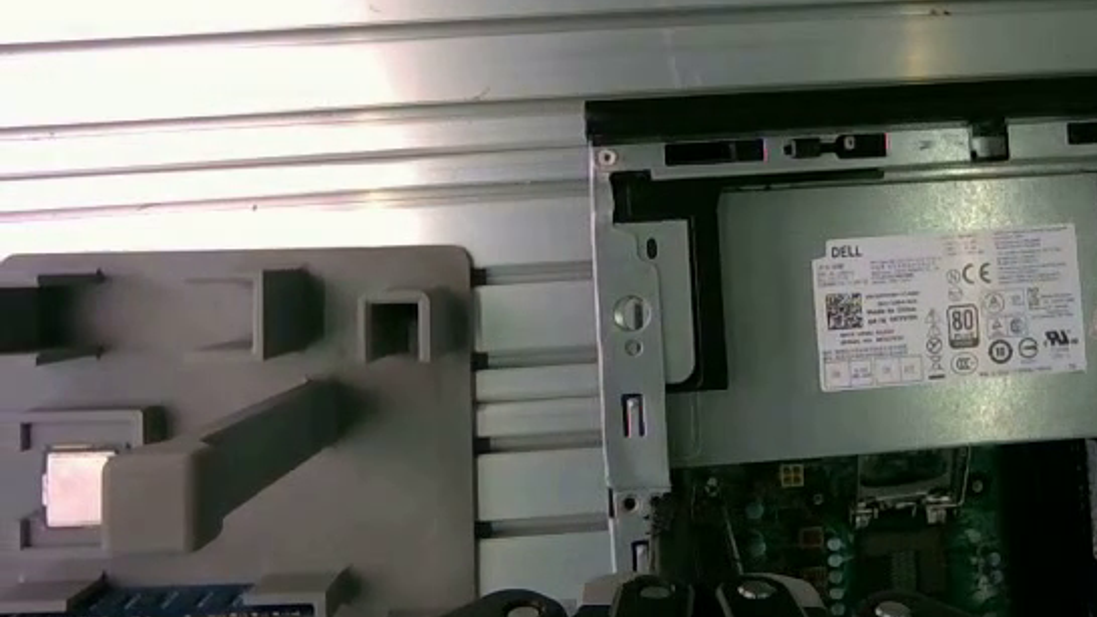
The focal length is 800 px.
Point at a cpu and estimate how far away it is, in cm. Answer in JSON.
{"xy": [79, 491], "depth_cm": 34.9}
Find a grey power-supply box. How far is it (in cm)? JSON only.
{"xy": [905, 396], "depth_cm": 22.4}
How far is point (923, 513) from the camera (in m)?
0.362
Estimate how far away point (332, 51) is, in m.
0.380
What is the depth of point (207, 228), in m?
0.375
